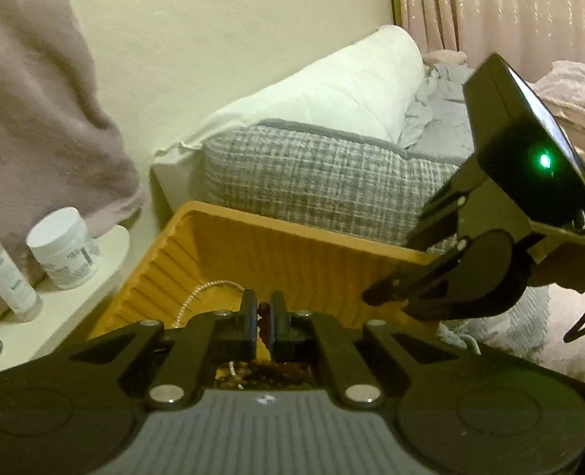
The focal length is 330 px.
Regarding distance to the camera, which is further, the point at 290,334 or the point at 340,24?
the point at 340,24

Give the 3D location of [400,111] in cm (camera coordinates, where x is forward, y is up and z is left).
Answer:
(85.2, 34.4, -30.8)

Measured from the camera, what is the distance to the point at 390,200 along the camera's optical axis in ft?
1.05

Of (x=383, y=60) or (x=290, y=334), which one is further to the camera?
(x=383, y=60)

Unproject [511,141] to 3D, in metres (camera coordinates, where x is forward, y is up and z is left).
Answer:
(0.103, 0.034, -0.084)

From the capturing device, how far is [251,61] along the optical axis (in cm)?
60.4

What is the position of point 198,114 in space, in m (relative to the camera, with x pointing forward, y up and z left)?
(0.514, 0.205, 0.155)

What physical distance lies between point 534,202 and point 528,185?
0.01 meters

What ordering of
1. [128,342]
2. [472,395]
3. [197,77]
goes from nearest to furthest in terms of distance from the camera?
[472,395]
[128,342]
[197,77]

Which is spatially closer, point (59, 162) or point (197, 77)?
point (59, 162)

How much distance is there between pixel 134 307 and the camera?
0.963 ft

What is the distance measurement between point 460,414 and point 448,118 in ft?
3.46

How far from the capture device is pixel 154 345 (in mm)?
82

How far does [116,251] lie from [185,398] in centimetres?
29.6

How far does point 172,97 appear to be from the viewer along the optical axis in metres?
0.46

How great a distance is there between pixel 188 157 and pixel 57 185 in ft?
0.59

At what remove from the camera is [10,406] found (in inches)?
1.63

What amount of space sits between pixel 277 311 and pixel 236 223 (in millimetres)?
206

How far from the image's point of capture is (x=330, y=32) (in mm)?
923

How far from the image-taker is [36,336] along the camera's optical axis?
22.5cm

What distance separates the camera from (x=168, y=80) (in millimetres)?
440

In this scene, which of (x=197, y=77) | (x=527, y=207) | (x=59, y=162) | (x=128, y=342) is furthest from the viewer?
(x=197, y=77)

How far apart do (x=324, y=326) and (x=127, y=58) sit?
442 millimetres
